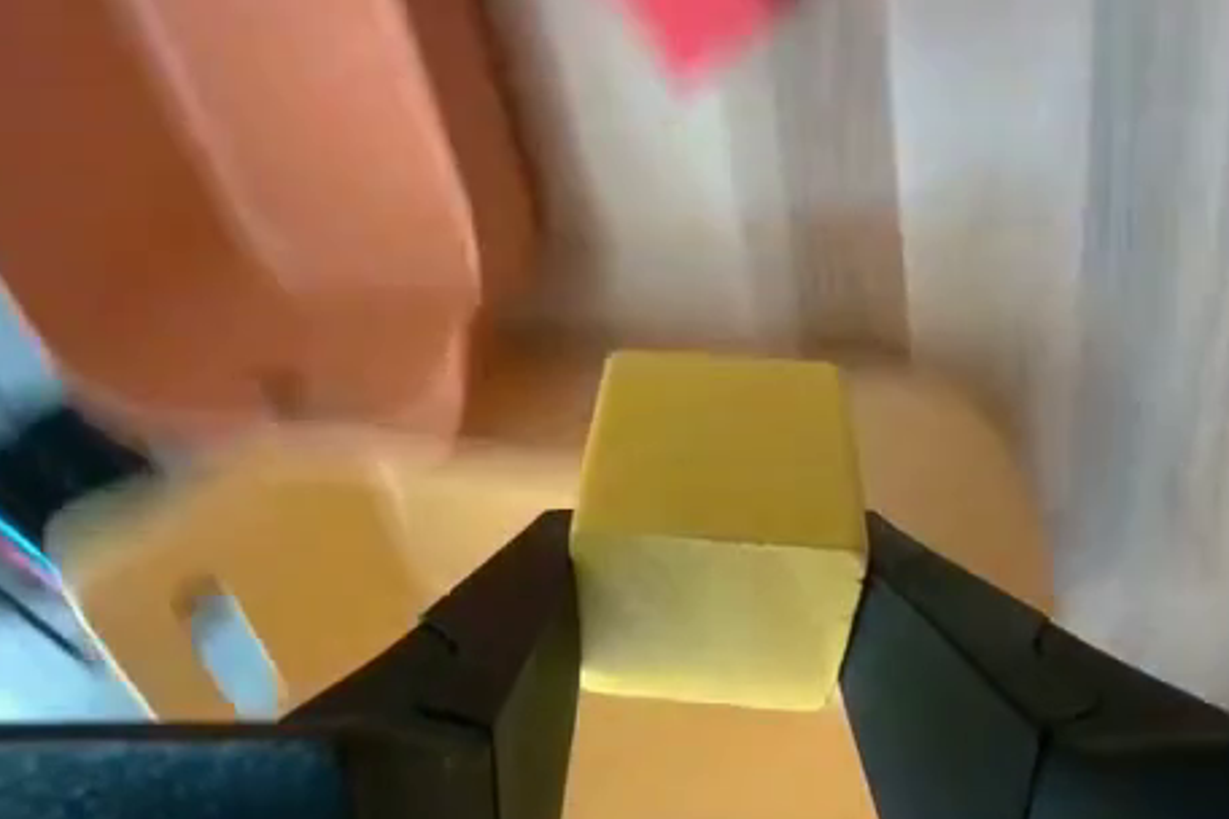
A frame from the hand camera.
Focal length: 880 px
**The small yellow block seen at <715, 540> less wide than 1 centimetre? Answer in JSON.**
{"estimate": false}

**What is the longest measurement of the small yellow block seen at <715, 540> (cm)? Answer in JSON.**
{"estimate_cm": 4.0}

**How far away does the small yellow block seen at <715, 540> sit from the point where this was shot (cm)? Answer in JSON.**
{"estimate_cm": 8.5}

